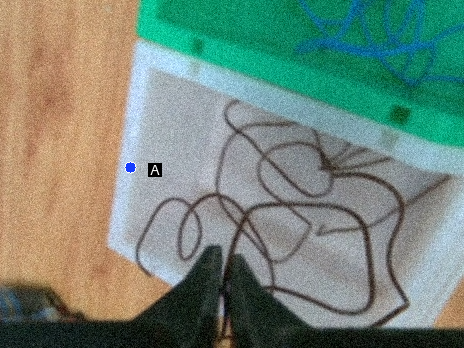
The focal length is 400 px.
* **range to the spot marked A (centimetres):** 21.5
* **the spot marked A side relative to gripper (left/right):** left
